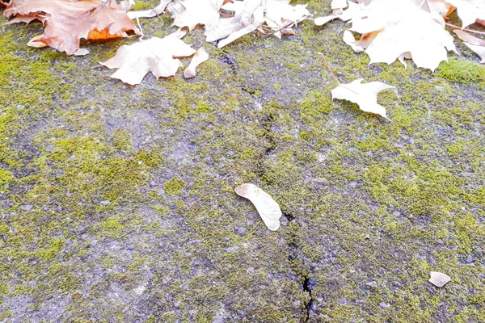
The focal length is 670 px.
**Question:** Does the winged seed pod have a width larger than 1 in? Yes or no?
**Answer:** no

**Question:** What distance separates the winged seed pod from the camera?
**Answer:** The depth is 17 in.

